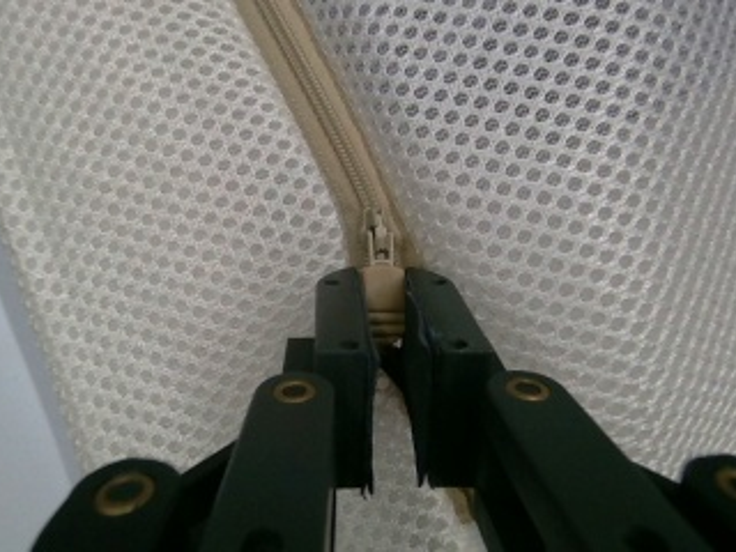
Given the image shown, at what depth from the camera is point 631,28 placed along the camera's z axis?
10.7 cm

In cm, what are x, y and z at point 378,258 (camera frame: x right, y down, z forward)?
(0.2, -0.3, 9.6)

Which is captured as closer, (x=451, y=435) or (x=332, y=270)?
(x=451, y=435)

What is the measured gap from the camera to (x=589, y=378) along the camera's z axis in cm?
10.3

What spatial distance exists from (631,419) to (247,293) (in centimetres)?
8.4

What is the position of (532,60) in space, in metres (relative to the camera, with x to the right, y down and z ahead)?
(0.031, -0.041, 0.098)

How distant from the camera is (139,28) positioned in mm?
106

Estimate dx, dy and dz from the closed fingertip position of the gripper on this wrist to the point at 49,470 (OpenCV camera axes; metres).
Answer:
(-0.097, 0.051, 0.030)

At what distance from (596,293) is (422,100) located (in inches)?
2.03

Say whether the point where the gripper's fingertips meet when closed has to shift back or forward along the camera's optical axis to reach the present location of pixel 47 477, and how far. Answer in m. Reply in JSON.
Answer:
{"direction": "forward", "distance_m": 0.030}

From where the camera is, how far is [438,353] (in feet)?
0.234

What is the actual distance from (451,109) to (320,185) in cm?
3.0

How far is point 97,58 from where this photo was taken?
10.5 centimetres

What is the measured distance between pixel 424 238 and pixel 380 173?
0.016 m

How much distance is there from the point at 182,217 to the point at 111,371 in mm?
36

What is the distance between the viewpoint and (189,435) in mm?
108

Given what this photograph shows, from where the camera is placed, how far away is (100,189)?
103 millimetres

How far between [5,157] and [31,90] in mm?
22

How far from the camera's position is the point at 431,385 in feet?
0.239

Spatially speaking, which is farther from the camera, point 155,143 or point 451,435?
point 155,143

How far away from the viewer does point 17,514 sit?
14.1 cm

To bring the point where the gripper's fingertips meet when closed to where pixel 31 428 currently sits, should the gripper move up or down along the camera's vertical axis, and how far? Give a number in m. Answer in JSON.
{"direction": "down", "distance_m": 0.039}

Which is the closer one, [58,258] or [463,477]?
[463,477]

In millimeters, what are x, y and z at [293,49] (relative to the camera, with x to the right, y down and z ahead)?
(-17, -50, 110)

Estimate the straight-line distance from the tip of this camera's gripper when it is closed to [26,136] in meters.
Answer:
0.093
